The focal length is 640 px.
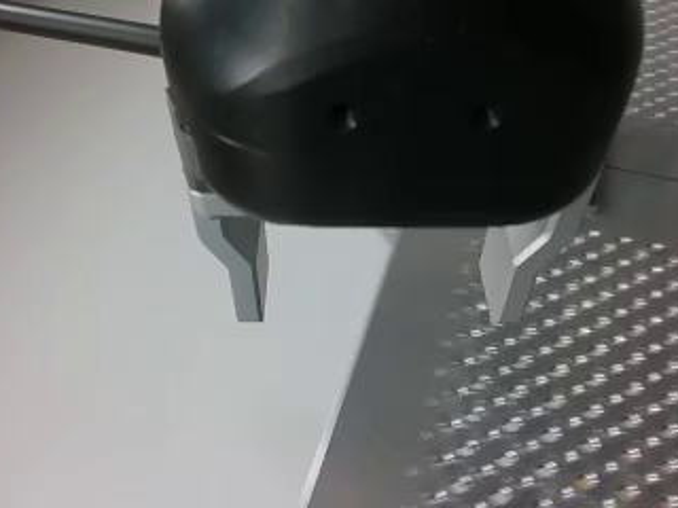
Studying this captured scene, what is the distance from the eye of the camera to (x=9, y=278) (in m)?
0.419

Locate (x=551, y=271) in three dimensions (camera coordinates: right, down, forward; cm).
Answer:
(13.5, 1.2, 41.1)

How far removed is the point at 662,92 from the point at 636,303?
221 mm

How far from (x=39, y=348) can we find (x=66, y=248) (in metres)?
0.081

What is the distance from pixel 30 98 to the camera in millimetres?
559

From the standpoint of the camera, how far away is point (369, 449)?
1.099ft

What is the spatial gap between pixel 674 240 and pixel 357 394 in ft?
0.779

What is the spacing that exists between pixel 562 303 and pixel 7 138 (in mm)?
438

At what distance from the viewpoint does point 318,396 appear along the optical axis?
0.358 meters

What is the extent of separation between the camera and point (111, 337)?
1.270ft

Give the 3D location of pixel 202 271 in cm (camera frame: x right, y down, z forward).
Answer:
(-9.0, 1.2, 42.2)

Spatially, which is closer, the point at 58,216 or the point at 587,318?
the point at 587,318

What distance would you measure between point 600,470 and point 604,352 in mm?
74

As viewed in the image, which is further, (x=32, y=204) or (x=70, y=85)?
(x=70, y=85)

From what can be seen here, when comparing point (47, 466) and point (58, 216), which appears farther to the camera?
point (58, 216)

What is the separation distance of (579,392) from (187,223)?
10.93 inches

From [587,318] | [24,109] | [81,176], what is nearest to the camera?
[587,318]

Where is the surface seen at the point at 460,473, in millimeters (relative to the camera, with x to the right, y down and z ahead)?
(62, 112, 327)

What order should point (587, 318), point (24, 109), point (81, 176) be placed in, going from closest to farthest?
point (587, 318) → point (81, 176) → point (24, 109)

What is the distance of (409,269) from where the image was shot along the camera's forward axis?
16.22 inches

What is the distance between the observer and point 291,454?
33.6cm

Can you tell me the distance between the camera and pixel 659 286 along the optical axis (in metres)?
0.402

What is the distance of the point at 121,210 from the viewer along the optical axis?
46.2cm
